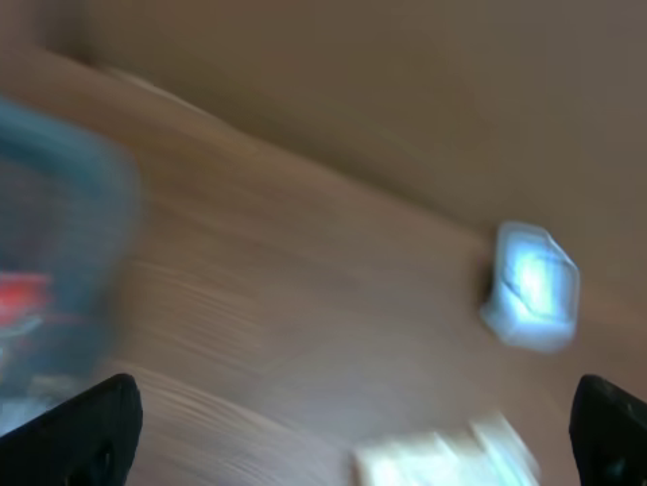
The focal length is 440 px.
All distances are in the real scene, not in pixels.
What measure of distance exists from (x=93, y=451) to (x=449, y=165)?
60.9 centimetres

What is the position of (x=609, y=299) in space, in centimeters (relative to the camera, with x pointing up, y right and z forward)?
(-9.1, 46.5, 68.0)

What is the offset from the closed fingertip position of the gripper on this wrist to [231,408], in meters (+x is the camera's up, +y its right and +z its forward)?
(-0.153, -0.108, 0.405)

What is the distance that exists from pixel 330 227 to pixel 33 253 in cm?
37.4

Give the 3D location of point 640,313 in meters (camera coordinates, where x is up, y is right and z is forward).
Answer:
(-0.115, 0.514, 0.673)

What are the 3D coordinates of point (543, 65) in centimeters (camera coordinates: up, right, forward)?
(19.7, 24.4, 46.9)

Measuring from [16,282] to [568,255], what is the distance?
0.732 metres

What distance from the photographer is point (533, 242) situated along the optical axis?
0.647 metres

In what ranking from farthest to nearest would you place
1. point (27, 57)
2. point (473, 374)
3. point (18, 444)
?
point (27, 57), point (473, 374), point (18, 444)

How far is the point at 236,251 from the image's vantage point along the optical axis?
0.606m

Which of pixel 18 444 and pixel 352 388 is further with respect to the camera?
pixel 352 388

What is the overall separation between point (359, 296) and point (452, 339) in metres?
0.144

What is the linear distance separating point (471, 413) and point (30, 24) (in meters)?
0.860

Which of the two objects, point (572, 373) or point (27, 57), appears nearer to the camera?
point (572, 373)

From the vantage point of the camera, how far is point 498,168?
0.594 m

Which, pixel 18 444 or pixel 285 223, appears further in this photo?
pixel 285 223

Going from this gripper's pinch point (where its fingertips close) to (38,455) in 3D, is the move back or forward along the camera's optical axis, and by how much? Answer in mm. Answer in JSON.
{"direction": "back", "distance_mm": 26}

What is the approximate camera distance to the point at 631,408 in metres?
0.070

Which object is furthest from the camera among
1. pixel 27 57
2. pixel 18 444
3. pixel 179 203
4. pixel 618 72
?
pixel 27 57

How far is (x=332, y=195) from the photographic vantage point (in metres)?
0.692

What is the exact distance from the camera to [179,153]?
0.672 metres

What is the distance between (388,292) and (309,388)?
0.178 meters

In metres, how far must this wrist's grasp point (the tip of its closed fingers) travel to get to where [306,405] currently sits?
0.452

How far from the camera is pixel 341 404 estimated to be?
527mm

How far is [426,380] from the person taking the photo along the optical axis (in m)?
0.564

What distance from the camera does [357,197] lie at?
69.9cm

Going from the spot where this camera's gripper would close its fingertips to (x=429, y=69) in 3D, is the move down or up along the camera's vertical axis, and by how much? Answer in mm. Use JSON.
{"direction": "up", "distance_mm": 249}
